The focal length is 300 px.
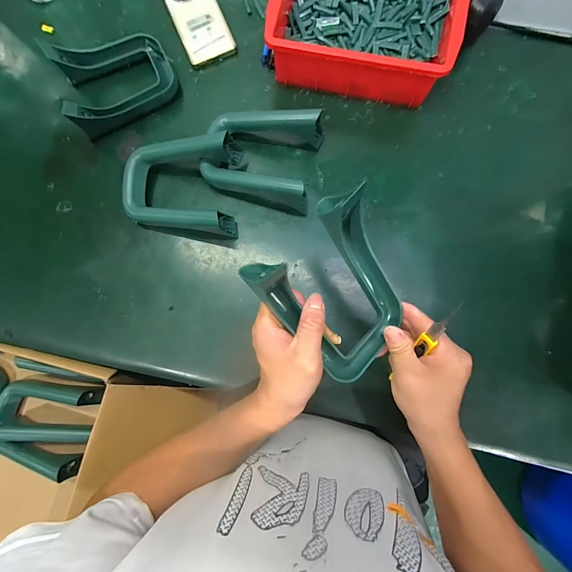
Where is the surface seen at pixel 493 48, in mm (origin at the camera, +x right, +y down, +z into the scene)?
(311, -355, 448)

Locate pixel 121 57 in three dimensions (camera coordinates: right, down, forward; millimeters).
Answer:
(-255, -353, 460)

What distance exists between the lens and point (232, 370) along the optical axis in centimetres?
41.2

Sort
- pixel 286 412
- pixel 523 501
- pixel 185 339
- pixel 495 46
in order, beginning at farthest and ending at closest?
pixel 523 501, pixel 495 46, pixel 185 339, pixel 286 412

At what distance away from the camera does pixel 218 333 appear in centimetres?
41.1

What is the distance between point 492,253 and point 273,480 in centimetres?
39.0

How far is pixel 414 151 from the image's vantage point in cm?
43.1

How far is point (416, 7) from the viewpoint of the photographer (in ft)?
1.391

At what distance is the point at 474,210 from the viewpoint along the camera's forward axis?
417mm

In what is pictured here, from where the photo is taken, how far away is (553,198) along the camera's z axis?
422 millimetres

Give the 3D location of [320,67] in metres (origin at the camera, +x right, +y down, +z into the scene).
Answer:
(0.047, -0.303, 0.415)

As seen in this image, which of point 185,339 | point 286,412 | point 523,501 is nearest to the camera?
point 286,412

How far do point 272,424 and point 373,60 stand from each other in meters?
0.449

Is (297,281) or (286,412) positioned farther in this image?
(297,281)

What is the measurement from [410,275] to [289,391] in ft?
0.835

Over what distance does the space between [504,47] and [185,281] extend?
1.919 ft

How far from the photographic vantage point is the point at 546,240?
0.407 metres

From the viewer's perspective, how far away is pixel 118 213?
432 millimetres

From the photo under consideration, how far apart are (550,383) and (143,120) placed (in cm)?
68.3

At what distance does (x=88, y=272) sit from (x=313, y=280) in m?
0.323

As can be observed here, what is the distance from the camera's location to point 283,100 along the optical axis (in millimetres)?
454

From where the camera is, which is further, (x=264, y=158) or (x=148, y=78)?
(x=148, y=78)

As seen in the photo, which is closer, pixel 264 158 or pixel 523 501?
pixel 264 158
